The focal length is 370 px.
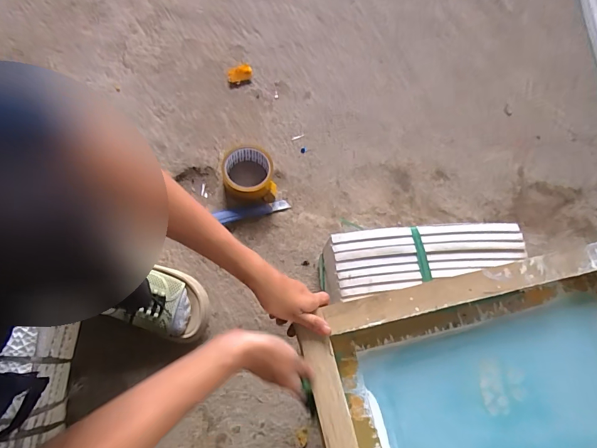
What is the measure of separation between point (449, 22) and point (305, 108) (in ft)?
1.246

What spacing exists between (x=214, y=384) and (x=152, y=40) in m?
0.719

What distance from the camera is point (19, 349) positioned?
0.455 metres

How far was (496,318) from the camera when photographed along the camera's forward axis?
1.684 ft

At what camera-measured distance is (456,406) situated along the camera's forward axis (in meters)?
0.477

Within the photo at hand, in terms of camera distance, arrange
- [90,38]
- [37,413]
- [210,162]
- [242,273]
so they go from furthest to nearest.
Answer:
[90,38] → [210,162] → [37,413] → [242,273]

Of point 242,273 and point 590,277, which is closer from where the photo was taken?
point 242,273

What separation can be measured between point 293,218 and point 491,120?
1.441 feet

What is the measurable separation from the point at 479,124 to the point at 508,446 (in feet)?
1.804

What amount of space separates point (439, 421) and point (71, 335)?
0.518 meters

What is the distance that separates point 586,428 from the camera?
19.02 inches

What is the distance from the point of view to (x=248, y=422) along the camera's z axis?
1.859 ft

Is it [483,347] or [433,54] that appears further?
[433,54]

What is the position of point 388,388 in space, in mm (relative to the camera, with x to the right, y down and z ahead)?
(112, 208, 478)

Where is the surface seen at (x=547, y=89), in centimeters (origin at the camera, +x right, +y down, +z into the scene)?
(49.8, -27.2, 79.3)

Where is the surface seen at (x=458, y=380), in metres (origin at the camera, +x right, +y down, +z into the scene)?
(0.201, 0.198, 0.487)

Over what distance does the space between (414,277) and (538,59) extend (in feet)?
1.957

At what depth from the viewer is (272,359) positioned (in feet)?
1.227

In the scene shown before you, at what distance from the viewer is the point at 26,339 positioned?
0.461 m

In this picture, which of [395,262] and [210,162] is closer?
[395,262]

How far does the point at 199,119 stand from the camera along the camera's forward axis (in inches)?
27.89

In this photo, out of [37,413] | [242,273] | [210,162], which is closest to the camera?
[242,273]

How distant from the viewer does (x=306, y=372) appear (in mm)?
412
